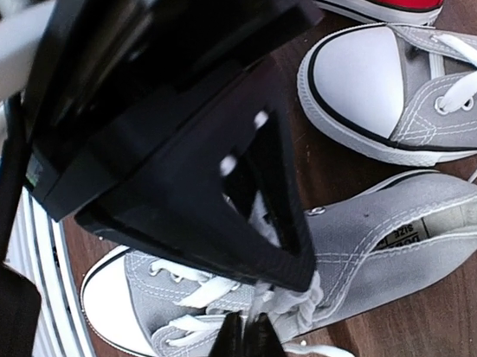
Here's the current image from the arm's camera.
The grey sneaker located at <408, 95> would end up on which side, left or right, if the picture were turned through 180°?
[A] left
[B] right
[A]
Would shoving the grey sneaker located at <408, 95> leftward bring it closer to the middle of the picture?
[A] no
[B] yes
[B]
